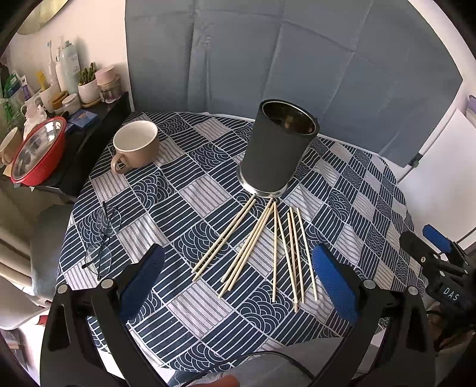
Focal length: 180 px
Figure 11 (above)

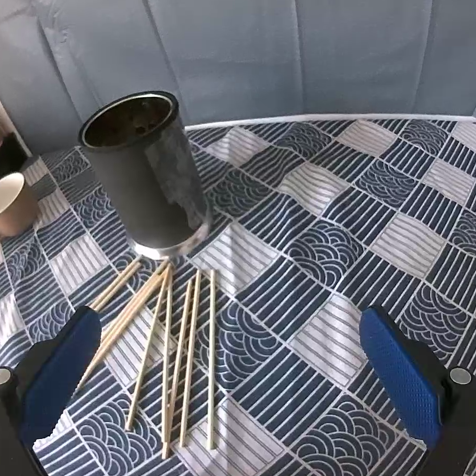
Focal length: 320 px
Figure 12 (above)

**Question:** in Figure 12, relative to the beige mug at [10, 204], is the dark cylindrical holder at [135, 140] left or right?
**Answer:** right

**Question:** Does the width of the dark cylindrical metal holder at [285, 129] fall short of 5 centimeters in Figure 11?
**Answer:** no

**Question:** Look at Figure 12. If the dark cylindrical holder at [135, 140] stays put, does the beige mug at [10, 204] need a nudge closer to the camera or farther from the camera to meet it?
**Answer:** closer

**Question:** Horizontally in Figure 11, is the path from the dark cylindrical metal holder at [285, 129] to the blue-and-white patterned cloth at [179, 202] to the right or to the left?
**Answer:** left

